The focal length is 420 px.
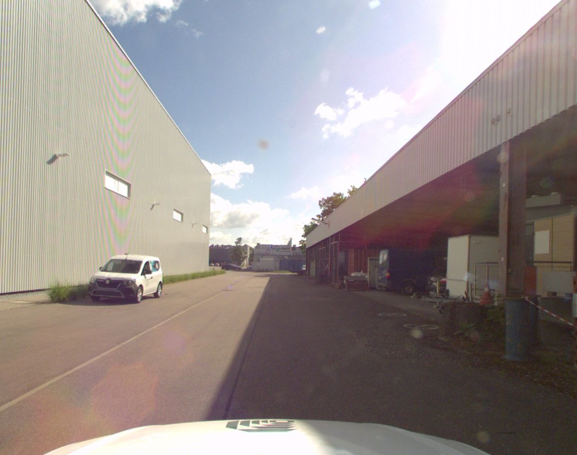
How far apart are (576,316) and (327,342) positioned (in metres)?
3.93

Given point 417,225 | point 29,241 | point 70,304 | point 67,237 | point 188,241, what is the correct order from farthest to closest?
1. point 188,241
2. point 417,225
3. point 67,237
4. point 29,241
5. point 70,304

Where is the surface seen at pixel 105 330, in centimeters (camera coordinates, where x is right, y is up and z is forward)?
(-426, -235, 914)

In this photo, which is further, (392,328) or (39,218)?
(39,218)

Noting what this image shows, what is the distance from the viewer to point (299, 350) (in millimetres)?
7209

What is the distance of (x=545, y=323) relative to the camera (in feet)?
26.5

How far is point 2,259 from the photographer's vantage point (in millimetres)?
14243

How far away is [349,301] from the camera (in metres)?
17.3

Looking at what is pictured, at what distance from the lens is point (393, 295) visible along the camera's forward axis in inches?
824

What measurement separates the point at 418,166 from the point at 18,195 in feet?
47.2

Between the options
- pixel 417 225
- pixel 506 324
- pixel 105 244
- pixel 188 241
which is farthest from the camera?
pixel 188 241

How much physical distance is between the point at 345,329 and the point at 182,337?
12.5 feet

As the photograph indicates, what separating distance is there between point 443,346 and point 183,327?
231 inches

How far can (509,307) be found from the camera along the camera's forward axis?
22.4ft

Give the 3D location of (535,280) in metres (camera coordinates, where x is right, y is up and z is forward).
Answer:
(4.68, -1.03, 8.39)

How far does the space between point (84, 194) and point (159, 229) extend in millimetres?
13737

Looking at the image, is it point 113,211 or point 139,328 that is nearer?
point 139,328

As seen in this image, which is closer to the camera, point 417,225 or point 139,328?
point 139,328

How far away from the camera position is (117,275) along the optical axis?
14723 mm

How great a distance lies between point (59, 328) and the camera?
9069 mm

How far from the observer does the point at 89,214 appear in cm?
2127

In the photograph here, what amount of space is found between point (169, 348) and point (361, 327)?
15.7 feet

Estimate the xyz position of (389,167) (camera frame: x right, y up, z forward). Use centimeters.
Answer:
(387, 230, 1709)
